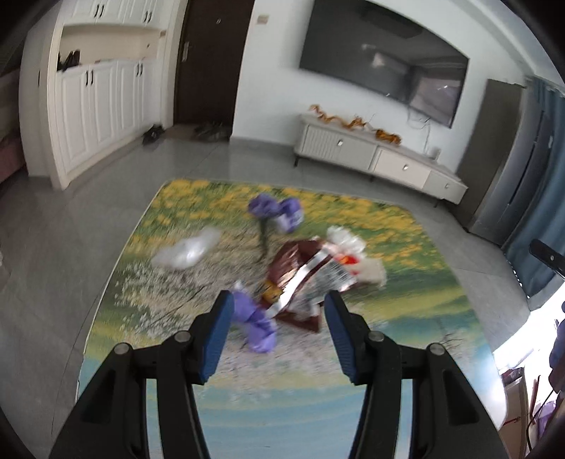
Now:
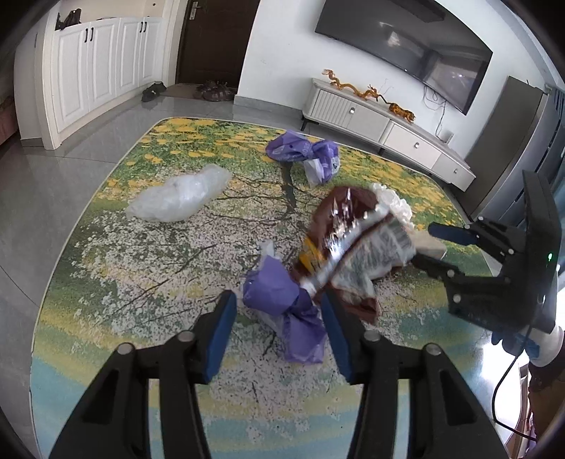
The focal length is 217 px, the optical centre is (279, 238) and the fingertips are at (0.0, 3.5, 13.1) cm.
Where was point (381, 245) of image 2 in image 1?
[322, 280]
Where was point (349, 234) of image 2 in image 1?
[297, 275]
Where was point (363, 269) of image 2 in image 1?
[310, 297]
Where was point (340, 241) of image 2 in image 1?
[291, 280]
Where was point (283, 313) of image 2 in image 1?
[248, 321]
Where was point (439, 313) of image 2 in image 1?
[387, 323]
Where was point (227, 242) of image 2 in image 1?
[220, 280]
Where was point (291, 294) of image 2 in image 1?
[250, 310]
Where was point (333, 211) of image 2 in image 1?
[285, 260]
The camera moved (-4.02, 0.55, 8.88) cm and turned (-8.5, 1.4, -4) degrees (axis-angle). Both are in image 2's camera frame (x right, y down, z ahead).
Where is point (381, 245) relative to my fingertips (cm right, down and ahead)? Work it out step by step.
In image 1: (322, 280)
Lens distortion: too large to triangulate
Estimated depth ~ 16.1 cm
Right of the camera ~ 8.2 cm
Down from the camera ~ 0.6 cm
Offset = (right, down, depth) - fingertips = (8.2, 0.6, 16.1) - (0.0, 3.5, 13.1) = (8.2, -2.9, 3.0) cm
Between the fingers? no
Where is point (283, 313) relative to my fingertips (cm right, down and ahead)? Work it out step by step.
In image 1: (248, 321)
Lens distortion: too large to triangulate
Estimated depth ~ 11.4 cm
Right of the camera ~ 0.2 cm
Down from the camera ~ 4.1 cm
Offset = (right, down, depth) - fingertips = (0.2, 4.1, 11.4) - (0.0, 3.5, 13.1) = (0.2, 0.6, -1.7) cm
Between the fingers? yes
